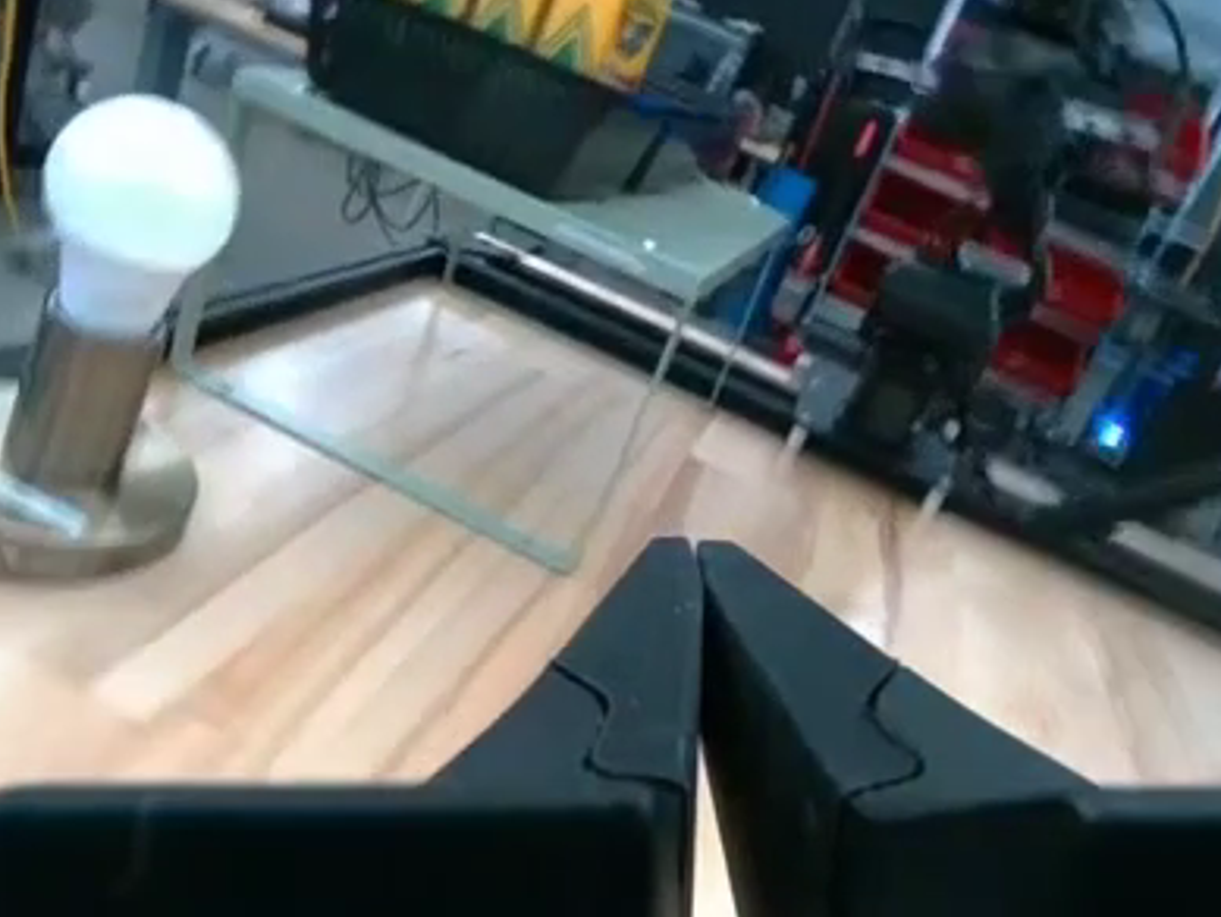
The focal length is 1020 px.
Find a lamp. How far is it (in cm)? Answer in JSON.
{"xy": [48, 488], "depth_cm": 34.7}
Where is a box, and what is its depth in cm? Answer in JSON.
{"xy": [613, 4], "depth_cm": 40.3}
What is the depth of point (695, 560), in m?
0.10
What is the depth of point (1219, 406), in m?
3.43
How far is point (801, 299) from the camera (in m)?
3.86
